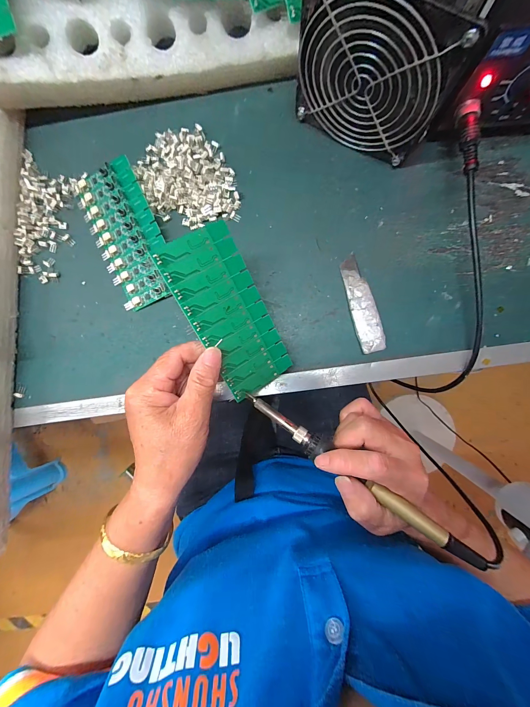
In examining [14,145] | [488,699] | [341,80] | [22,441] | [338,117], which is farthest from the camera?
[22,441]

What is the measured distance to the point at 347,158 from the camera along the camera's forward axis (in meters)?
0.277

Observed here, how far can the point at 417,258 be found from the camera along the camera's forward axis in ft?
0.901

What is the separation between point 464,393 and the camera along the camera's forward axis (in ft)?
3.782

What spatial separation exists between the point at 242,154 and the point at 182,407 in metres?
0.260

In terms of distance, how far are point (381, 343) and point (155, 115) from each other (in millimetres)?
332

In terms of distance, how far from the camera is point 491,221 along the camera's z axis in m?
0.269

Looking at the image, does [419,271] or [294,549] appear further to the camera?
[419,271]

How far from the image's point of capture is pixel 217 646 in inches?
7.14

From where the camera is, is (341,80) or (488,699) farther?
(341,80)

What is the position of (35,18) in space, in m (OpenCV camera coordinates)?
(-0.198, -0.289, 0.238)

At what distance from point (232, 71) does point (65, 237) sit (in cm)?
23.4

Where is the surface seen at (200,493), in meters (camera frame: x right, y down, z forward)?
(-0.097, 0.210, 0.414)

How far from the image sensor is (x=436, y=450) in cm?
89.8

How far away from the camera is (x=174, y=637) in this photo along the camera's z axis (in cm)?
19.1

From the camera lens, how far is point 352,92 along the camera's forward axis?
22.5 centimetres

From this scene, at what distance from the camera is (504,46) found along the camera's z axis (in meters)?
0.195

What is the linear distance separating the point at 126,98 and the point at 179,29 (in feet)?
0.254

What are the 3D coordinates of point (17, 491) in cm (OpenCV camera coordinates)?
(-81.0, 45.2, 90.0)

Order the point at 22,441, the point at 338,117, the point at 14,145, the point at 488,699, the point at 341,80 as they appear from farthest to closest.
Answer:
the point at 22,441 → the point at 14,145 → the point at 338,117 → the point at 341,80 → the point at 488,699

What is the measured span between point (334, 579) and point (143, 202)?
0.369 m

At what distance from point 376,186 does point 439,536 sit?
0.309 m

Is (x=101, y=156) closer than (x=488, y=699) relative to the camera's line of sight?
No
